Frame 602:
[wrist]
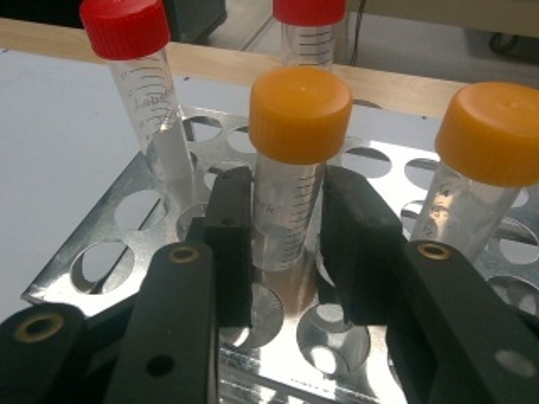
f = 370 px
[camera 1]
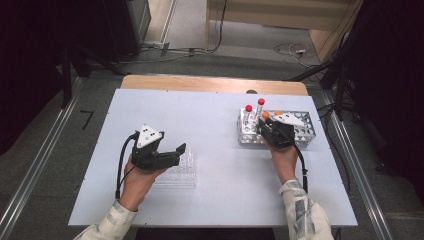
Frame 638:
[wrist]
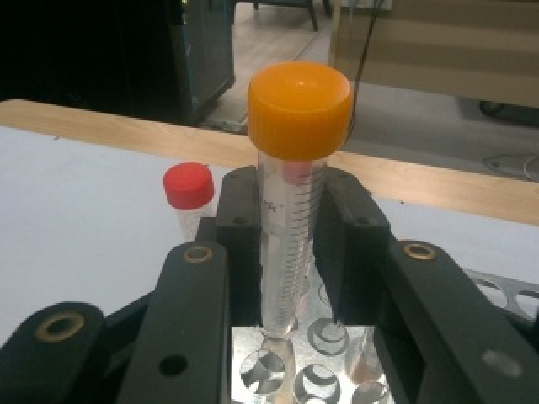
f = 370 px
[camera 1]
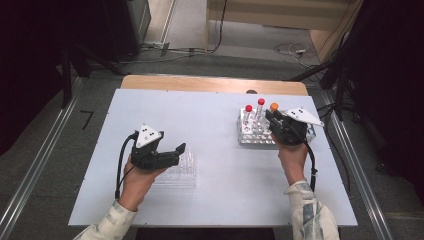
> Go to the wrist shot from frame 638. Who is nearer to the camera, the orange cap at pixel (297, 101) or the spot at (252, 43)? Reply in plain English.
Going with the orange cap at pixel (297, 101).
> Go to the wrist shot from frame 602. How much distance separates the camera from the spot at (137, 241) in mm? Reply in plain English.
Somewhere near 115mm.
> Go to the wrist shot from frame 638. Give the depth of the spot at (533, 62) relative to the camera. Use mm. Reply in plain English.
The depth is 1243mm.
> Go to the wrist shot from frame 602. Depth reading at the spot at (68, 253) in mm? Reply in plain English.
Maybe 112mm.
